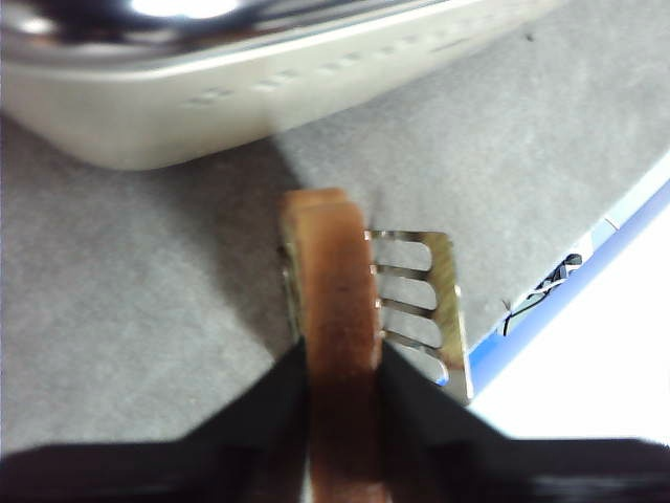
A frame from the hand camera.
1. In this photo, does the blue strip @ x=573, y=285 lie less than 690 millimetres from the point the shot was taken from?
yep
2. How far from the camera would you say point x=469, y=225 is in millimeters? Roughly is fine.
283 millimetres
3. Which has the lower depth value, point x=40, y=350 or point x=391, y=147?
point x=40, y=350
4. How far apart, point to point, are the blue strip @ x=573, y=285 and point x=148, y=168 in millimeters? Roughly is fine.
274 millimetres
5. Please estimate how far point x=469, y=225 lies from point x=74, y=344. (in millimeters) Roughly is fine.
214 millimetres
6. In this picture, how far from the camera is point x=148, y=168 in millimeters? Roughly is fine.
190 millimetres
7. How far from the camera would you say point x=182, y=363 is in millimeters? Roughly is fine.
230 millimetres
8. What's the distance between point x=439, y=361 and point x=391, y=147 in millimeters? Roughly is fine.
116 millimetres
